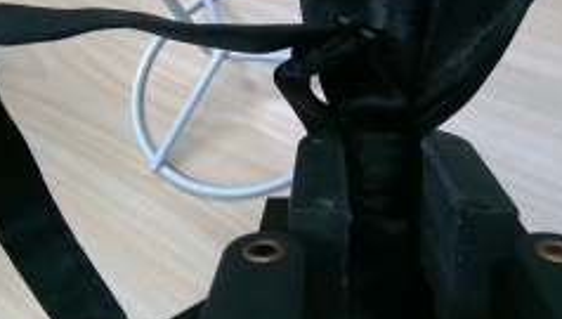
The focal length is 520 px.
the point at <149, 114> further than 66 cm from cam no
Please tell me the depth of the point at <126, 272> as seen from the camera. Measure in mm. 267 mm
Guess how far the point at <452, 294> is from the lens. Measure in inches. 3.0 in
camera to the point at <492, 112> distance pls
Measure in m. 0.235 m
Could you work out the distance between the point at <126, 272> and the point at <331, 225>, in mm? 215 mm
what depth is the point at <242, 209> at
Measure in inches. 10.2 in
